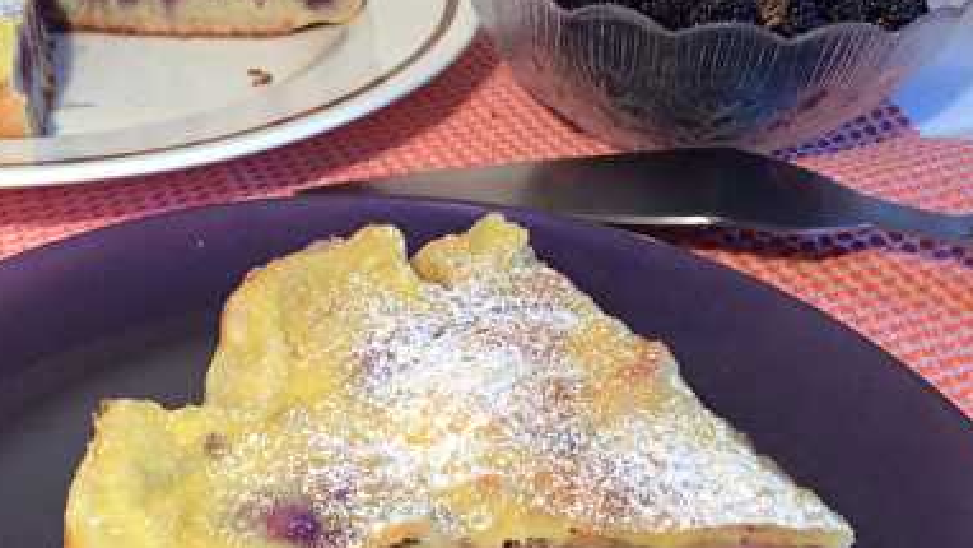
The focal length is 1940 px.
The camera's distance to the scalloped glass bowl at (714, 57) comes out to 529 millimetres.
